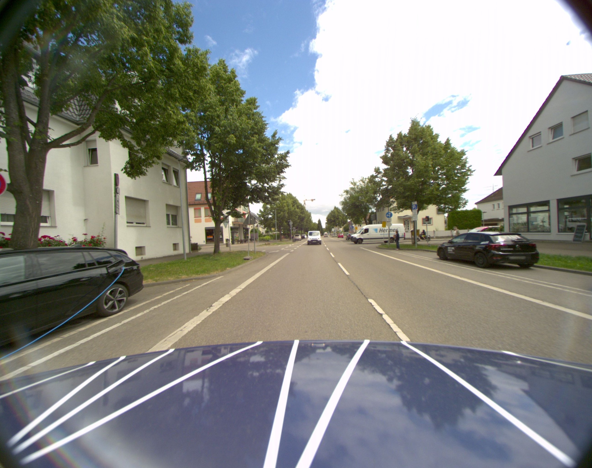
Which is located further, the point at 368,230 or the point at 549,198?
the point at 368,230

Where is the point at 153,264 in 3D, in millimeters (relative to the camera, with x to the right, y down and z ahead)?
(-8157, 1613, 11795)

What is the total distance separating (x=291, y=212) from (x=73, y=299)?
38715 mm

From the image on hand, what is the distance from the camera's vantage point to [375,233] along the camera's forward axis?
28.3 metres

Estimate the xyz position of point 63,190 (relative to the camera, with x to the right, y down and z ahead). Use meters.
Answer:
(-11.58, -2.25, 10.31)

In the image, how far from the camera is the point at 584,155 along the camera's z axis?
1331cm

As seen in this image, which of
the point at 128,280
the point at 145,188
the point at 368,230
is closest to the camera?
the point at 128,280

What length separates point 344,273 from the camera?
8.63m

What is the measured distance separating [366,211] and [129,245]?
33648mm

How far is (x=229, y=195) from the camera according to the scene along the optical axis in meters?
15.4

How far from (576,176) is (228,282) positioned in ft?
74.0

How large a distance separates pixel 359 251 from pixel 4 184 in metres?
17.7

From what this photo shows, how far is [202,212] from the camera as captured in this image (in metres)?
34.2

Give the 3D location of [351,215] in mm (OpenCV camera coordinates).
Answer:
(10647, -4024, 41042)

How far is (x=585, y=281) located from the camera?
20.5ft

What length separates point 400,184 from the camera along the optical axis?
55.1 ft

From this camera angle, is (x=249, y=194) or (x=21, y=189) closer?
(x=21, y=189)

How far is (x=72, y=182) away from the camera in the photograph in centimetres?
1069

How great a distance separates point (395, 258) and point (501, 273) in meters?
5.34

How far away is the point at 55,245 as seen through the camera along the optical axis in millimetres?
8821

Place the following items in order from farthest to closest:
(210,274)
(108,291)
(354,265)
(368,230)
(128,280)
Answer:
(368,230), (354,265), (210,274), (128,280), (108,291)

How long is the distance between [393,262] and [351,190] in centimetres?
3382

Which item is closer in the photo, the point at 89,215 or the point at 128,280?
the point at 128,280
